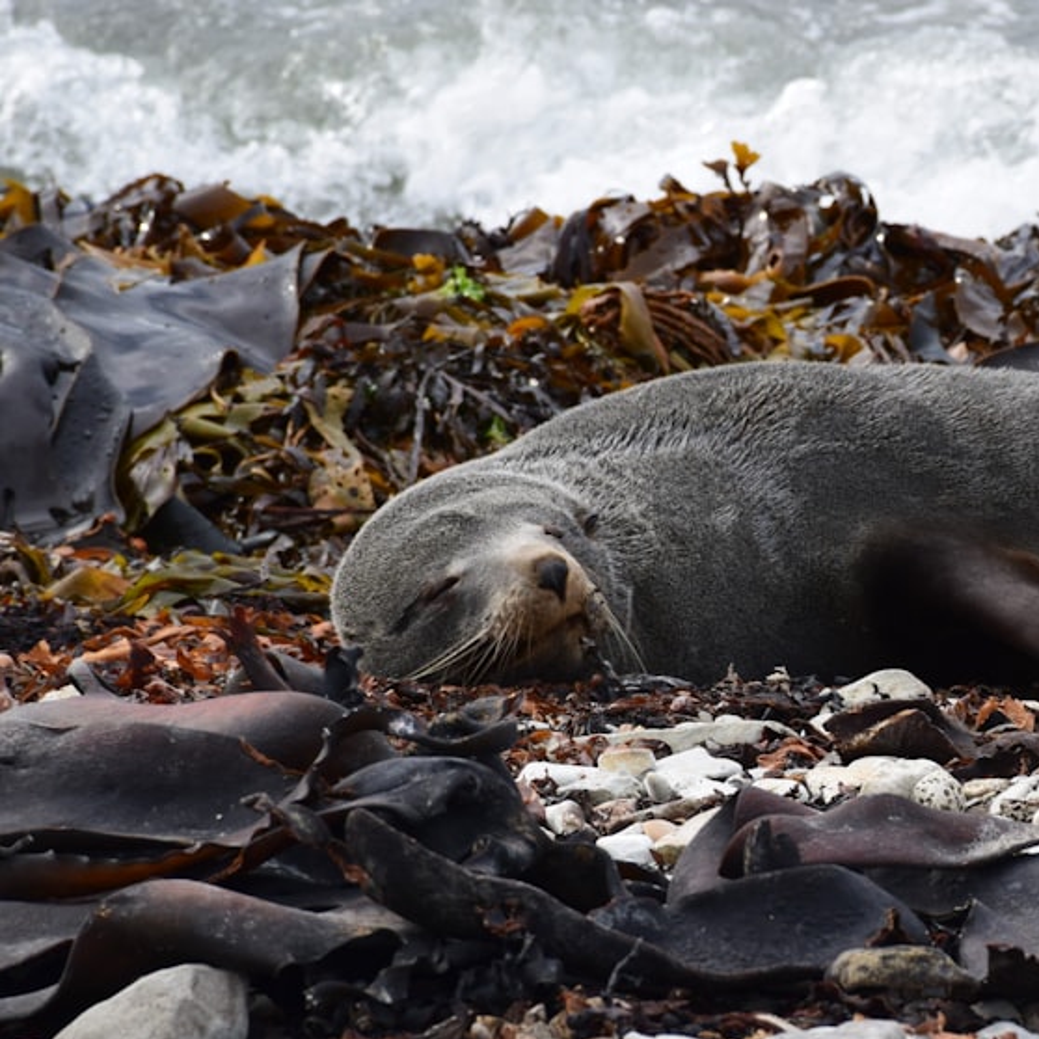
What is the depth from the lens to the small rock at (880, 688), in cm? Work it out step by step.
Opposite edges: (838, 695), (928, 685)
True size across the view ≈ 8.2 cm
Apparent size = √((928 - 838)² + (695 - 685)²) = 91 px
Focal length ≈ 18120 px
Depth = focal length · true size / apparent size = 18120 · 8.2 / 91 = 1632.8 cm
